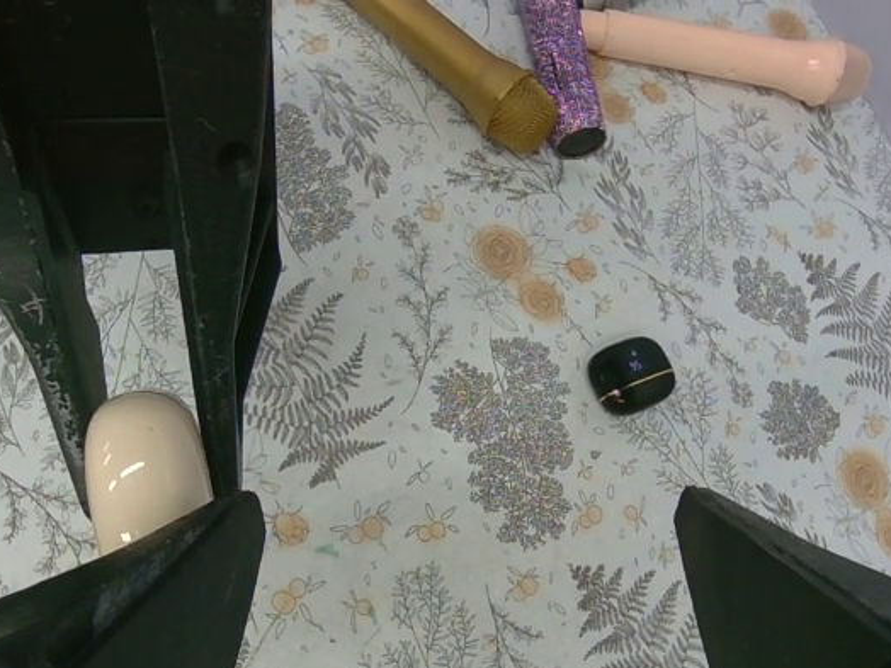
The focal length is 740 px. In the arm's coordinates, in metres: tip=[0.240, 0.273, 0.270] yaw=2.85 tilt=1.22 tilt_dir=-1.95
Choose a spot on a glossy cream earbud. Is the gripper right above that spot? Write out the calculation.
Glossy cream earbud: pixel (148, 476)
Going straight down, the gripper lands at: (359, 611)
Offset right in the picture ≈ -0.063 m
Offset up in the picture ≈ 0.005 m
Picture right, in the arm's axes = (cos(yaw), sin(yaw)) = (cos(2.85), sin(2.85)) = (-0.958, 0.287)
Picture up, in the arm's axes = (-sin(yaw), cos(yaw)) = (-0.287, -0.958)
Move = offset right × picture right + offset up × picture up = -0.063 × (-0.958, 0.287) + 0.005 × (-0.287, -0.958) = (0.059, -0.023) m
New position = tip + move = (0.240, 0.273) + (0.059, -0.023) = (0.299, 0.250) m
Length of the move = √(0.059² + (-0.023)²) = 0.063 m
Lined up (within 0.02 m)? 0.063 ≥ 0.02, so no
